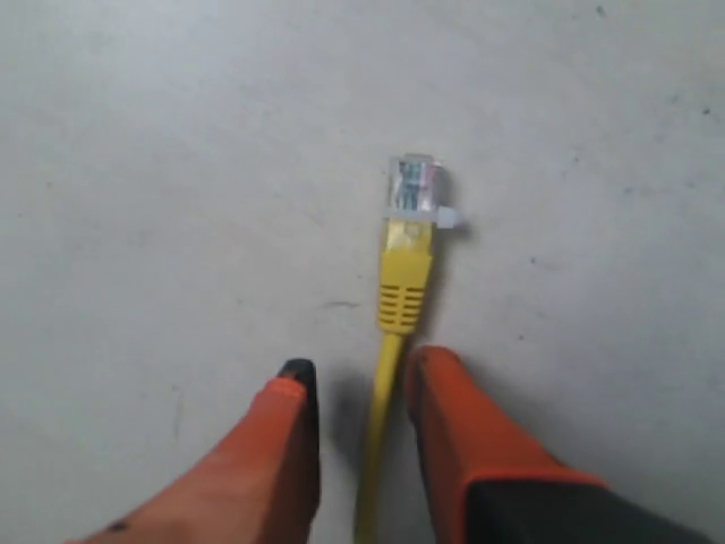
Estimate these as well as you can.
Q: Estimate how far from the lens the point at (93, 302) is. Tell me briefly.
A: 137 millimetres or so.
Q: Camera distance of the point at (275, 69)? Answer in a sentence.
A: It's 127 millimetres away.
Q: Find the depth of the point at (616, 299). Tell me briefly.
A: Roughly 131 millimetres from the viewpoint.
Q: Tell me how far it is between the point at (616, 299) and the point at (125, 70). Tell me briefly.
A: Around 126 millimetres.
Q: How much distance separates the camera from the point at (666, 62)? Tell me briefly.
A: About 124 millimetres.
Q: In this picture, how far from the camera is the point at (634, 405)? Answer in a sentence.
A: It's 133 millimetres away.
